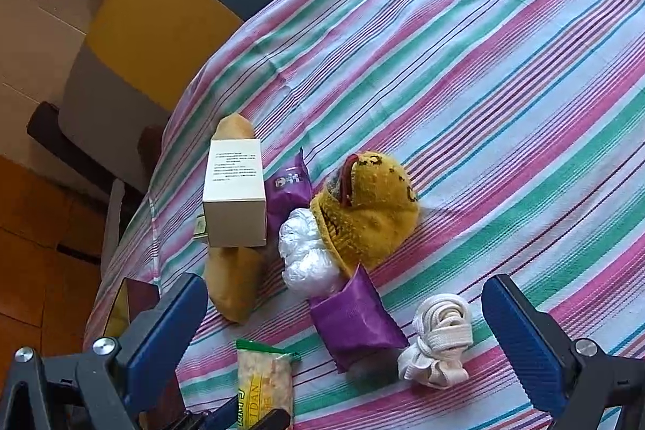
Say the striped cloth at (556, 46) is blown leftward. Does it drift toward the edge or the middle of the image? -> the middle
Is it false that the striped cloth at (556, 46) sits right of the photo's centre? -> no
